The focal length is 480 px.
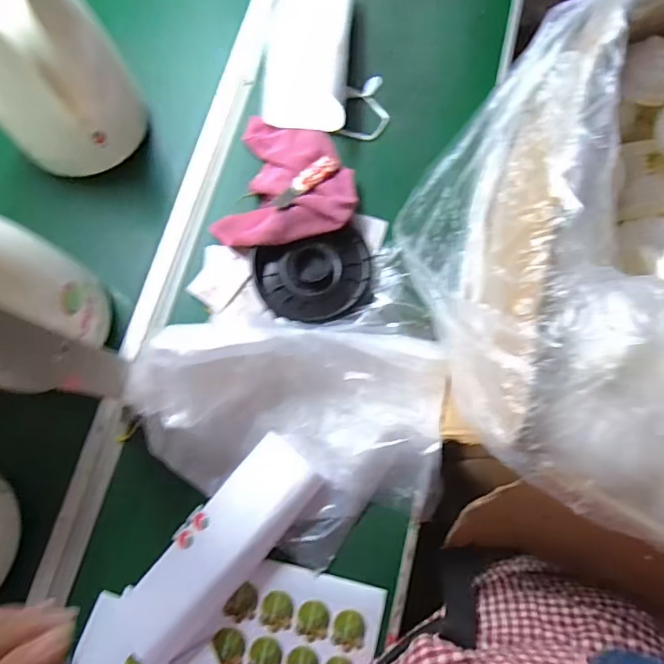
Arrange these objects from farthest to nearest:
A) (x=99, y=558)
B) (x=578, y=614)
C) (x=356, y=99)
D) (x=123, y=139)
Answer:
1. (x=356, y=99)
2. (x=123, y=139)
3. (x=99, y=558)
4. (x=578, y=614)

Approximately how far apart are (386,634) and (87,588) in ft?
1.03

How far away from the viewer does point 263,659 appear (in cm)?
49.4

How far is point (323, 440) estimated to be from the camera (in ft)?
1.75

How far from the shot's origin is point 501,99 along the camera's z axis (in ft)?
1.85

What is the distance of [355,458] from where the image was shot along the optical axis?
1.737ft

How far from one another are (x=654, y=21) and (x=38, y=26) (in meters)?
0.66

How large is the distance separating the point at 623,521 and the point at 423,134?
497 mm

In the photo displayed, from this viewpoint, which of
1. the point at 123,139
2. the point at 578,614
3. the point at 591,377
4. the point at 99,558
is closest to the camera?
the point at 591,377

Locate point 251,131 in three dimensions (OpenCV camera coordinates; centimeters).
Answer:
(-10.3, -26.1, 62.0)

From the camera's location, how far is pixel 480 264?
54.3 centimetres

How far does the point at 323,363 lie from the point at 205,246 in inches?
8.52

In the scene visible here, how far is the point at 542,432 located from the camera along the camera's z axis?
379 millimetres

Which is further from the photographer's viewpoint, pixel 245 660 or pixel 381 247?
pixel 381 247

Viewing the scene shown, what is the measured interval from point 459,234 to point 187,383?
1.184ft

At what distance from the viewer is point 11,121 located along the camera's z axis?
0.53 meters

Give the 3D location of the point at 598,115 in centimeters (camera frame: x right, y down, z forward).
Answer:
(25.9, -21.0, 45.6)

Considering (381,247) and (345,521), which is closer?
(345,521)

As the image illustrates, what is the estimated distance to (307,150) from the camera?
0.62 m

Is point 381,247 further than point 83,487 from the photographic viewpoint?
Yes

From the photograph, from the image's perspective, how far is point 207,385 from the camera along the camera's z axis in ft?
1.63

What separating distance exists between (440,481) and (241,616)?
9.78 inches

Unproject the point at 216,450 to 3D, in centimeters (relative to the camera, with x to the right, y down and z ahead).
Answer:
(-12.5, 12.7, 53.2)
